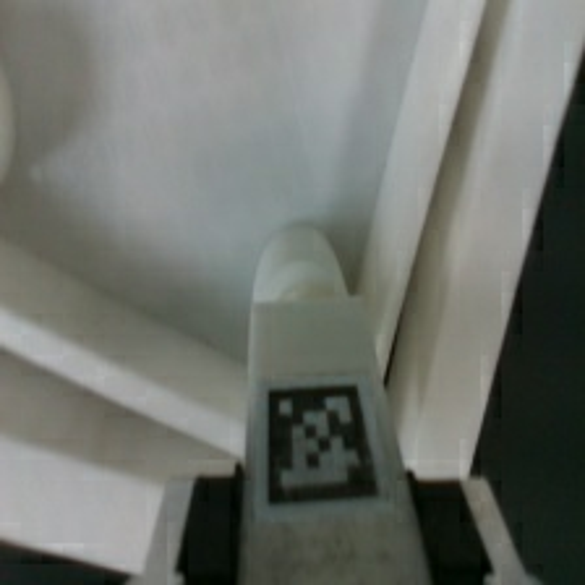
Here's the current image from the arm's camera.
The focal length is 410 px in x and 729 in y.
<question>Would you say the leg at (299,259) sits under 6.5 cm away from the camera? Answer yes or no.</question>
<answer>no</answer>
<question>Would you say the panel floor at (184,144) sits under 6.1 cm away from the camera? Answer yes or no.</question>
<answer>no</answer>
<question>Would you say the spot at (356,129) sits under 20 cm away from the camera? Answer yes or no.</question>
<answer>yes</answer>
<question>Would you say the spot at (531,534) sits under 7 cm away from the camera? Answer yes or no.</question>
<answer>no</answer>
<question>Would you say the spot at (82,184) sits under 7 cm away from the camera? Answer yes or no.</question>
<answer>no</answer>
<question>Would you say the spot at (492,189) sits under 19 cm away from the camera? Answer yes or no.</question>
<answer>yes</answer>
